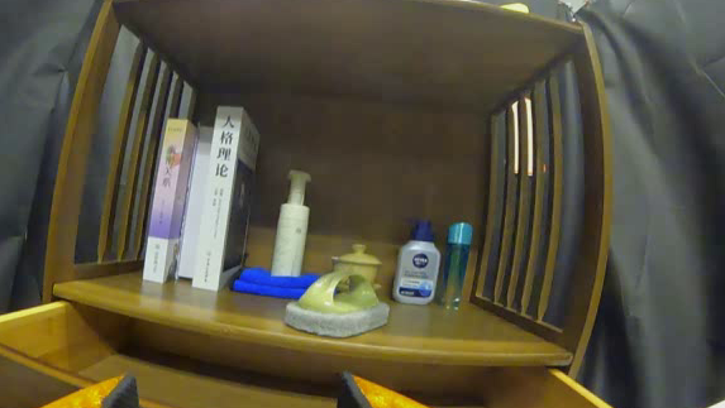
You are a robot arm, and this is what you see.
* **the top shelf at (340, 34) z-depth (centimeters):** 47.8
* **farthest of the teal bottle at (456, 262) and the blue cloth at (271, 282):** teal bottle
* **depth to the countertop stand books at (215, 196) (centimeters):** 50.9
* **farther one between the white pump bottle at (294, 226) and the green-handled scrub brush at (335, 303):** white pump bottle
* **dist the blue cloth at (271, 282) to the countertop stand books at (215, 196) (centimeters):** 15.1
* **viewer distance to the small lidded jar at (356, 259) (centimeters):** 61.2
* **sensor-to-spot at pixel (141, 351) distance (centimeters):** 44.3
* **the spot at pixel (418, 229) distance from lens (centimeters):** 63.5
